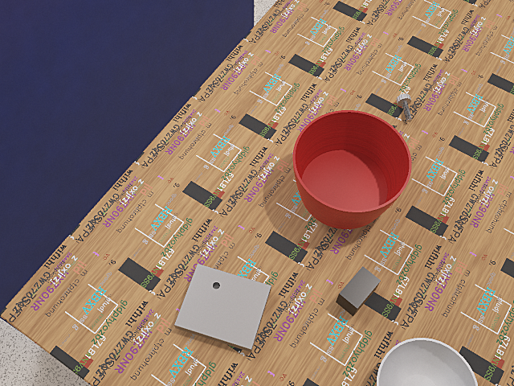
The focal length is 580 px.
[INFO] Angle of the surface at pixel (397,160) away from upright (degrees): 9
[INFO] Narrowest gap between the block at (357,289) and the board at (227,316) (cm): 9.5
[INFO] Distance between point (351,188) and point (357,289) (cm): 17.9
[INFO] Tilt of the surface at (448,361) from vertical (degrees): 30
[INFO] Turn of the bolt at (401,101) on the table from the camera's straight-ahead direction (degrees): 6
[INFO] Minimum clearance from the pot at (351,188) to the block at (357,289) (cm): 6.5
